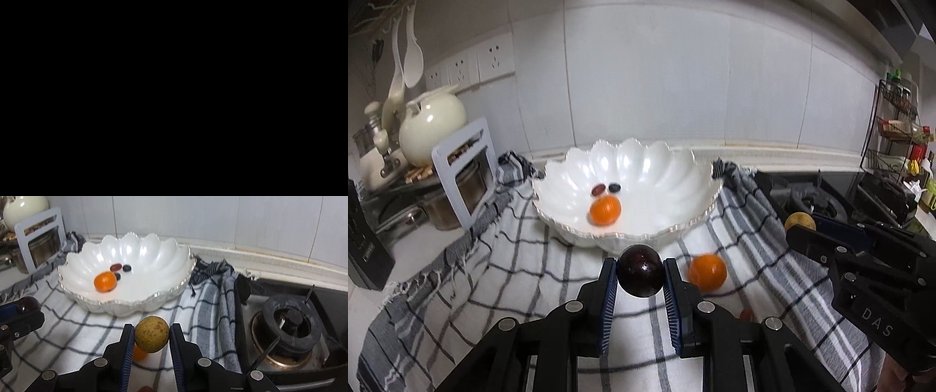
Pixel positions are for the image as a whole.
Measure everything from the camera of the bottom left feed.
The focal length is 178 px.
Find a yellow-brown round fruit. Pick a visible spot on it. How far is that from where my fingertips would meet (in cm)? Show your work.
Where the fingertips would meet: pixel (153, 329), depth ≈ 12.9 cm
Yellow-brown round fruit: pixel (152, 334), depth ≈ 11.6 cm
Ahead = object depth - fingertip depth = 11.6 - 12.9 = -1.3 cm
Right of the fingertips ≈ -0.1 cm
Down from the fingertips ≈ -0.1 cm
Distance = sqrt(ahead^2 + right^2 + down^2) = sqrt((-1.3)^2 + (-0.1)^2 + (-0.1)^2) = 1.3 cm
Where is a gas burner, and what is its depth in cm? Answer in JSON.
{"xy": [290, 327], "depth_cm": 20.6}
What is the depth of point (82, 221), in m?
0.519
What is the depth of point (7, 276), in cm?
46.8
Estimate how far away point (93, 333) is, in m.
0.280
